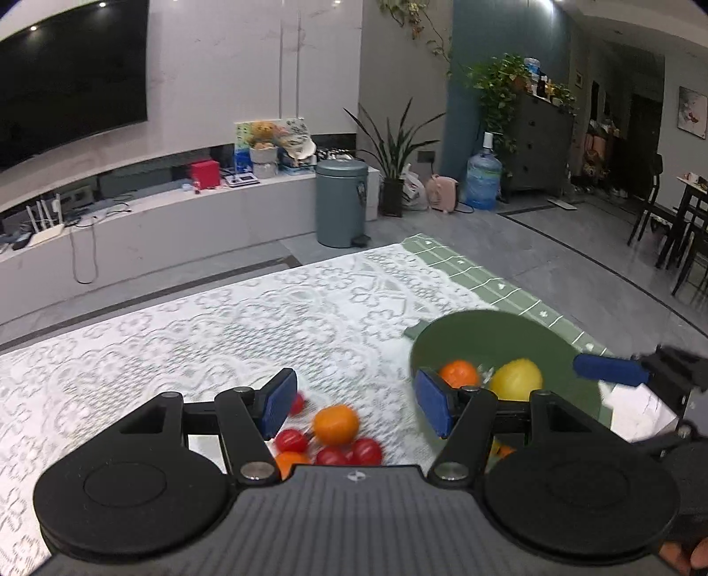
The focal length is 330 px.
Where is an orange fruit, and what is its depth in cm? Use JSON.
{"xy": [335, 425], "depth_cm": 28.1}
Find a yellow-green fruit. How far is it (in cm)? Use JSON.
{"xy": [517, 379], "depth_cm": 29.9}
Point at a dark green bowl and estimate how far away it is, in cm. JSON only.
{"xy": [487, 339], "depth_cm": 35.9}
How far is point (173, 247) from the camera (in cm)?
136.6
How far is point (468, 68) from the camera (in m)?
1.984
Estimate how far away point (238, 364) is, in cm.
38.1
